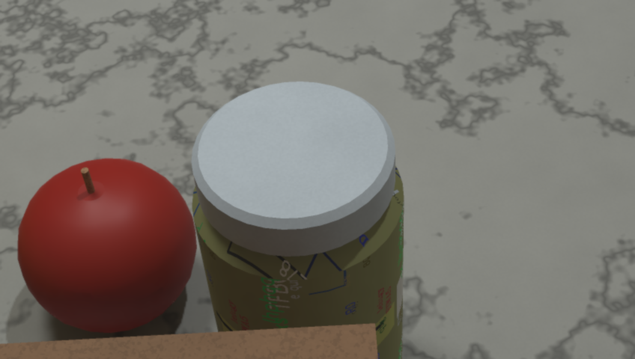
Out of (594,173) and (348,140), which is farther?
(594,173)

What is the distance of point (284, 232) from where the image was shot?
0.268 meters

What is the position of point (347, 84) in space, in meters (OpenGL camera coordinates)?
(0.013, 0.042, -0.465)

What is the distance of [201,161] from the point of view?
0.282 m

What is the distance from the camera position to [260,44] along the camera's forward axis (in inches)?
19.16

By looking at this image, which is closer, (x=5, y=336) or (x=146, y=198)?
(x=146, y=198)

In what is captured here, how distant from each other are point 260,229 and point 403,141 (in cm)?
18.1

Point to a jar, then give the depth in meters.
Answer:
(301, 212), 0.267 meters

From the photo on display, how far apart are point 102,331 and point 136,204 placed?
4.9 cm

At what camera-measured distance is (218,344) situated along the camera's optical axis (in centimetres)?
23.3

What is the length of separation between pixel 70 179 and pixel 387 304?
0.399 ft

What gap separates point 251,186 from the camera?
0.274 metres

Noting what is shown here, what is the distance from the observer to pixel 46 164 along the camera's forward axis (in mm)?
442

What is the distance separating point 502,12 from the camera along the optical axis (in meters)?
0.493

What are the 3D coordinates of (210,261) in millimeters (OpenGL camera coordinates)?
(-30, -23, -292)

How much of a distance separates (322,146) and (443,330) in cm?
12.0

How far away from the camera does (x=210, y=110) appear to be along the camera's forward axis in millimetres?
459

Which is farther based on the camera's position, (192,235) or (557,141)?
(557,141)
